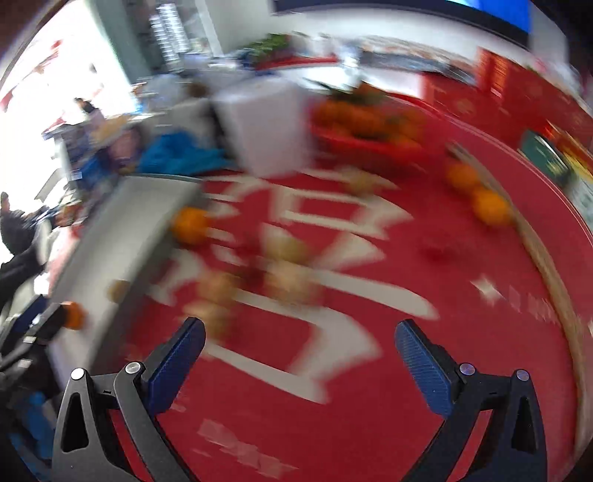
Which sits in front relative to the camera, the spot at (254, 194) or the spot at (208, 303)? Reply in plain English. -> Of the spot at (208, 303) and the spot at (254, 194), the one nearer the lens is the spot at (208, 303).
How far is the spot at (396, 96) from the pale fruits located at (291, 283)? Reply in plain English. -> The pale fruits located at (291, 283) lie at a distance from the spot at (396, 96) of about 11.2 inches.
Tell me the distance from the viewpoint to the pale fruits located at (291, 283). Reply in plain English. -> The distance between the lens and the pale fruits located at (291, 283) is 5.7 inches.
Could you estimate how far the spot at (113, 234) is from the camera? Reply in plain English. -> Judging by eye, the spot at (113, 234) is 10.1 inches from the camera.
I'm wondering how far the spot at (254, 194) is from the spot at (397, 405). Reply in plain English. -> The spot at (397, 405) and the spot at (254, 194) sit about 9.0 inches from each other.
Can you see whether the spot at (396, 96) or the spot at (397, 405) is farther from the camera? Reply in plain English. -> Measured from the camera, the farther of the spot at (396, 96) and the spot at (397, 405) is the spot at (396, 96).
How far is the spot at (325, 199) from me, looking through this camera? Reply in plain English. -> From where the picture was taken, the spot at (325, 199) is about 8.4 inches away.
